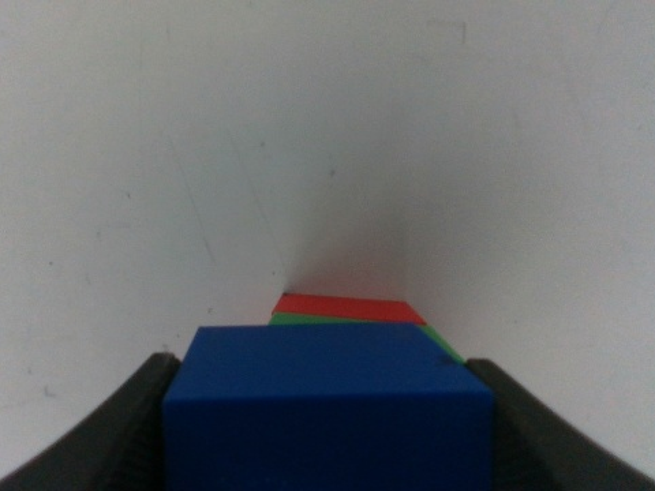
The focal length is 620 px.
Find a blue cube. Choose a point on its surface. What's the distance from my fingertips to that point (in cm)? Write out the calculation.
Where the fingertips would meet: pixel (311, 414), depth ≈ 11.9 cm
Blue cube: pixel (335, 407), depth ≈ 10.4 cm
Ahead = object depth − fingertip depth = 10.4 − 11.9 = -1.5 cm
Right of the fingertips ≈ 0.3 cm
Down from the fingertips ≈ -0.5 cm
Distance = √(ahead² + right² + down²) = √((-1.5)² + 0.3² + (-0.5)²) = 1.6 cm
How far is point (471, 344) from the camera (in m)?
0.243
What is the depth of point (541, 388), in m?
0.242
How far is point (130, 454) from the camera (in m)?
0.090
